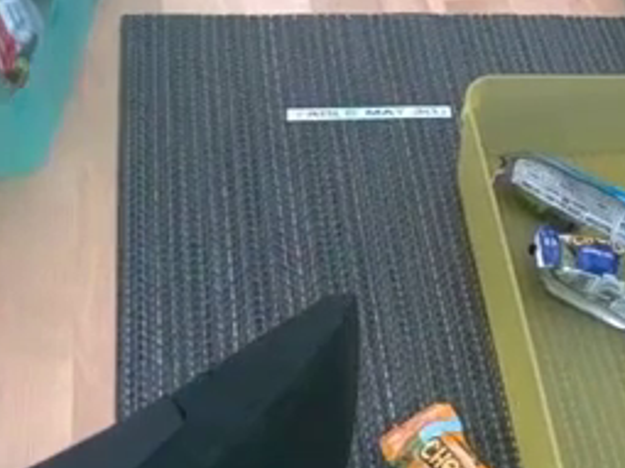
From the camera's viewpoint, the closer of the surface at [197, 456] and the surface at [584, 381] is the surface at [197, 456].
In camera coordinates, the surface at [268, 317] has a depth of 418 mm.
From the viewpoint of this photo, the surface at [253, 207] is 453 mm away.
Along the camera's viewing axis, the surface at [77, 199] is 453 mm out.
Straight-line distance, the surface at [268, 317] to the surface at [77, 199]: 122 mm.
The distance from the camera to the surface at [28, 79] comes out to 420 mm.
